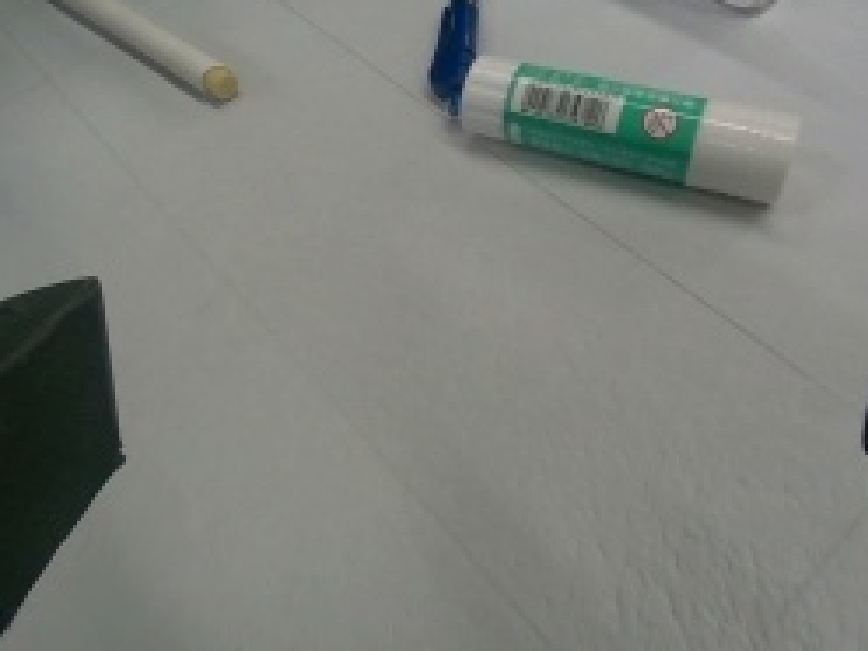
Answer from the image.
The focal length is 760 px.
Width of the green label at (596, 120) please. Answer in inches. About 0.9 inches.
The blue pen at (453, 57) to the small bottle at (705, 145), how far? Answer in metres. About 0.094 metres.
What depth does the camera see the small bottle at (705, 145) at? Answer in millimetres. About 211 millimetres.
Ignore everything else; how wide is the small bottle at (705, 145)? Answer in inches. About 0.9 inches.
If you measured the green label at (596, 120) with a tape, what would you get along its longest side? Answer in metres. About 0.054 metres.
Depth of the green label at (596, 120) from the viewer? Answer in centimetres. About 22.2 centimetres.
